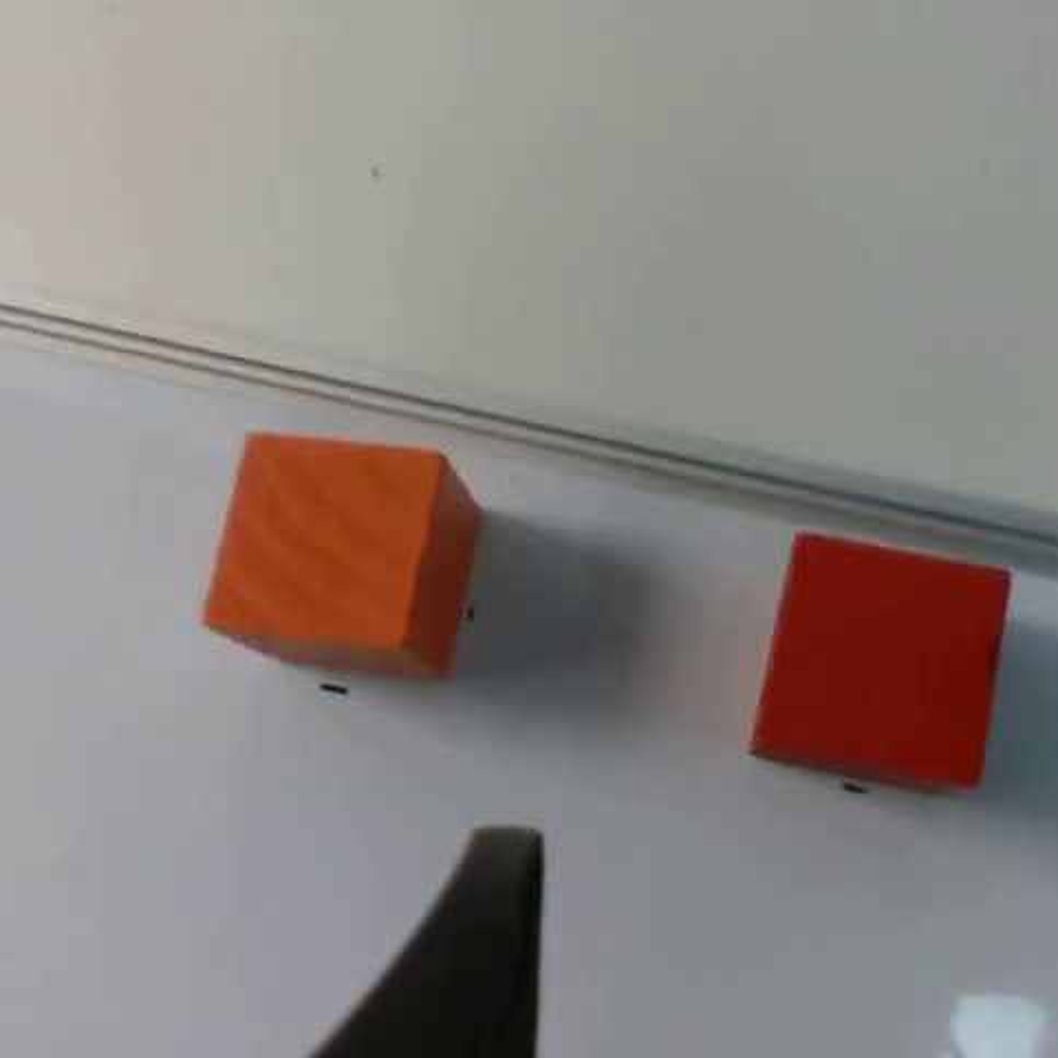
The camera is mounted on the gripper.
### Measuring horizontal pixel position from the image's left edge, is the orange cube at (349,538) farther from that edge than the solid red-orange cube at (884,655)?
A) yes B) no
B)

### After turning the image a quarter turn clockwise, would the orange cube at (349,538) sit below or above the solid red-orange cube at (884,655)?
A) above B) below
A)

